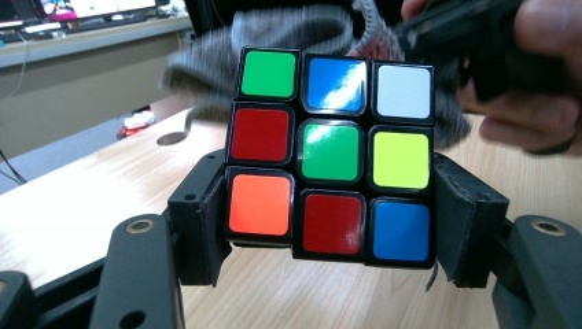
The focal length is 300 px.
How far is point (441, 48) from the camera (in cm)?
13.4
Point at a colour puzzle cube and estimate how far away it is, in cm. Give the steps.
Location: (328, 161)
Edge pixels: (226, 151), (431, 163)
Size in pixels = √((431 − 226)² + (163 − 151)²) = 205 px
Real size ≈ 6.0 cm
Distance = focal length × real size ÷ size in pixels = 300 × 6.0 ÷ 205 = 8.8 cm
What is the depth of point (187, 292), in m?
0.230
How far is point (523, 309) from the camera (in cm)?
6.2
